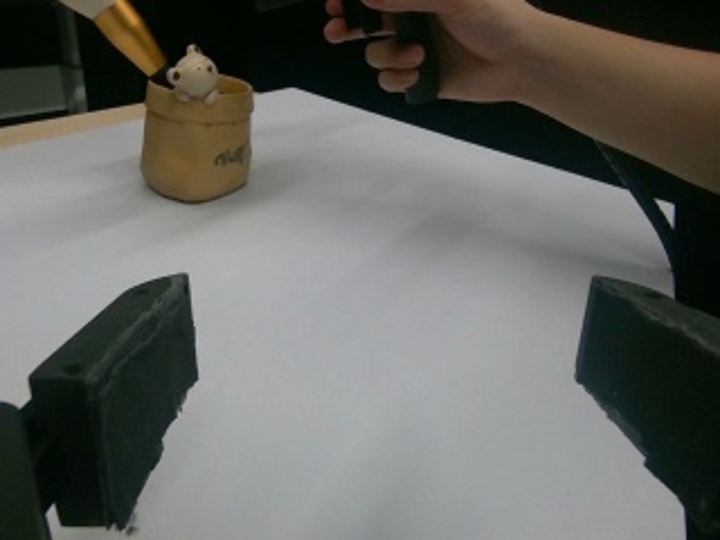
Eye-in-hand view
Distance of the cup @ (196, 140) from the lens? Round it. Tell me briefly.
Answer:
Close to 34cm.
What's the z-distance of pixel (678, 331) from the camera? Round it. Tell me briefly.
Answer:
8cm from the camera.
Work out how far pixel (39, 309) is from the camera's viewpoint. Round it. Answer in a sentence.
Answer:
Its depth is about 24cm.
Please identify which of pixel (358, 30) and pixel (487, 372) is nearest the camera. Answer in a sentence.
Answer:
Pixel (487, 372) is the nearer one.
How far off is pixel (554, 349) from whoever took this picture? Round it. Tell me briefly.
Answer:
29cm, roughly.
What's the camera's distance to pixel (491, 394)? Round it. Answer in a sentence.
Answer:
That's 25cm.
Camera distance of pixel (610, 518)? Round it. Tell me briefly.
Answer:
20cm from the camera.
